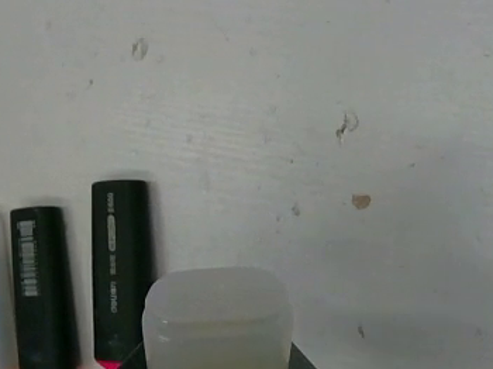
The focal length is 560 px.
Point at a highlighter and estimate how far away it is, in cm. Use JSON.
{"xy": [41, 275], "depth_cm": 23.5}
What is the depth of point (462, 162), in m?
0.185
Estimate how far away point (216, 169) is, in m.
0.216
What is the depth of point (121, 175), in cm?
23.1
